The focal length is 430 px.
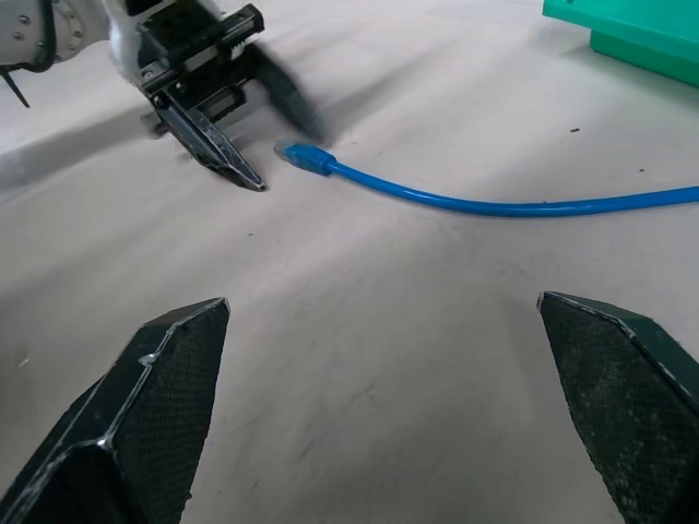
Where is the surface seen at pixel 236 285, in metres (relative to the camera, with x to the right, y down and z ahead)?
(-0.039, 0.009, 0.159)

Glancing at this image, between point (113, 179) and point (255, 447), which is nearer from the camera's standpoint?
point (255, 447)

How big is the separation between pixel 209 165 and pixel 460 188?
125 mm

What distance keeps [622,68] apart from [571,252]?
0.435 ft

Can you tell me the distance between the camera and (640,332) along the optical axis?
0.071 meters

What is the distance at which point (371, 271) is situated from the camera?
5.84 inches

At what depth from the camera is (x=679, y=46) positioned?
17.4cm

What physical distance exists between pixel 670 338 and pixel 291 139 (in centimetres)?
19.3

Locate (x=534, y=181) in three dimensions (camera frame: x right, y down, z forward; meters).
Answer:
(0.072, -0.030, 0.160)

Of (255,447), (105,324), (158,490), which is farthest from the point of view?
(105,324)

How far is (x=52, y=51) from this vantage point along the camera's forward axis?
245 millimetres

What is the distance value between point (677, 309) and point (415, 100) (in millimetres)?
158

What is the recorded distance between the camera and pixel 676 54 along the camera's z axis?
6.97 inches

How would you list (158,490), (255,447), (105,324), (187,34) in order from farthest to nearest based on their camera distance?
1. (187,34)
2. (105,324)
3. (255,447)
4. (158,490)

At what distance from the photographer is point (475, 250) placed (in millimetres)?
144

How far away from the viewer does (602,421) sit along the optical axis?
0.245ft

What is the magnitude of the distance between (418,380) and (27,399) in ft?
0.418

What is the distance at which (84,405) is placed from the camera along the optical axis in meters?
0.061

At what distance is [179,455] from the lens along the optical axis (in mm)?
71

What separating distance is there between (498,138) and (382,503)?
0.498 ft

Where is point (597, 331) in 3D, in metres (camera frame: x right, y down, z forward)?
(0.046, 0.013, 0.078)

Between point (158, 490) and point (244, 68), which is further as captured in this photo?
point (244, 68)

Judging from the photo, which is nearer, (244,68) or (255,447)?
(255,447)
